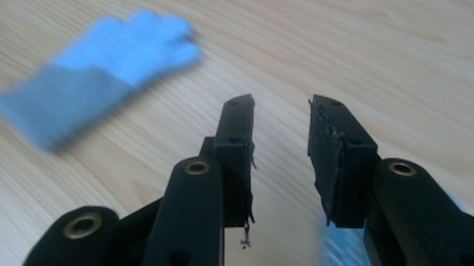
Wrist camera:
The true length of the blurred blue glove near (99, 74), not its pixel size, is 0.133 m.
